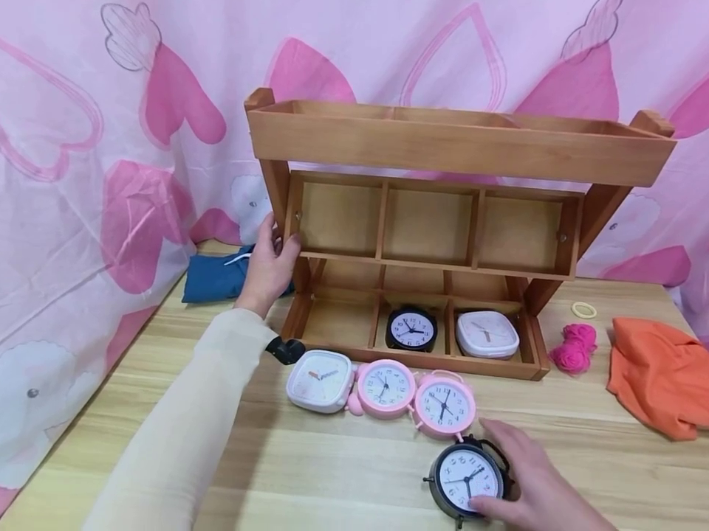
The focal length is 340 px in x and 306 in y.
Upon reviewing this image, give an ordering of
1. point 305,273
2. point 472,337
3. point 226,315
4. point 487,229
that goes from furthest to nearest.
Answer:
point 305,273, point 472,337, point 487,229, point 226,315

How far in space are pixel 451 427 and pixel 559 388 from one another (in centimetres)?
21.6

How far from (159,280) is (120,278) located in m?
0.082

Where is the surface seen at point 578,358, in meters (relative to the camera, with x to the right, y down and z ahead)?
(0.360, 0.165, 0.531)

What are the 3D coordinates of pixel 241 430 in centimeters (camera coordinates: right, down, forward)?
(-16.0, 26.0, 50.1)

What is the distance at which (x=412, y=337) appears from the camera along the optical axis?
1.871 feet

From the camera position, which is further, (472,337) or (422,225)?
(472,337)

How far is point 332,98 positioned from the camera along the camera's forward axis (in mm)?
513

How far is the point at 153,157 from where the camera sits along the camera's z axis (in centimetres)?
56.5

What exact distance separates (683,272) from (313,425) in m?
0.785

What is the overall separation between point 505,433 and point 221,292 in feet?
1.718

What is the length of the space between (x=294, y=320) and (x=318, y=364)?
9.5 cm

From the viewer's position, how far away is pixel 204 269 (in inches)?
25.87

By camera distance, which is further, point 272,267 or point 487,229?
point 487,229

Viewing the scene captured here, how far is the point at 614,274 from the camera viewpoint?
26.31 inches

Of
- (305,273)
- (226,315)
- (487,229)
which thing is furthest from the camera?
(305,273)

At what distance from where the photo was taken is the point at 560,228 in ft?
1.569

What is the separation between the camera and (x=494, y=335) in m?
0.559

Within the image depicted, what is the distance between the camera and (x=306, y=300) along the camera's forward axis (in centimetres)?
62.3

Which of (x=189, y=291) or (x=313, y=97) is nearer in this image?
(x=313, y=97)

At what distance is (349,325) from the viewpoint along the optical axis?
61.8cm

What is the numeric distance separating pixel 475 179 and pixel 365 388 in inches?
16.61

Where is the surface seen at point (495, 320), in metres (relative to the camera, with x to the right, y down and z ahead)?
(0.245, 0.106, 0.585)
